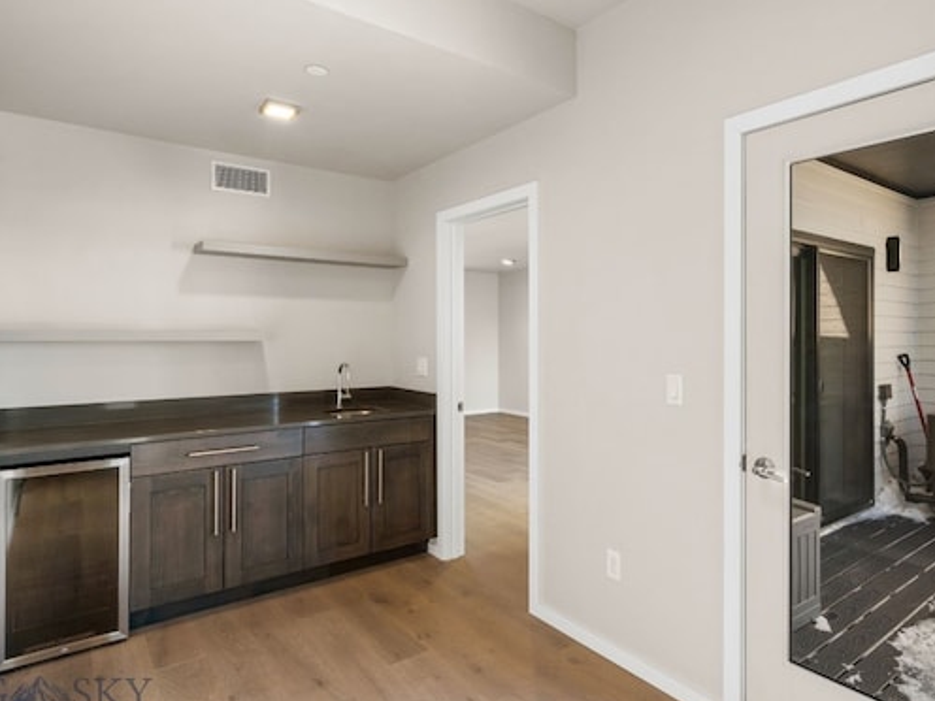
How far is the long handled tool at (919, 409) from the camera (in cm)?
180.0
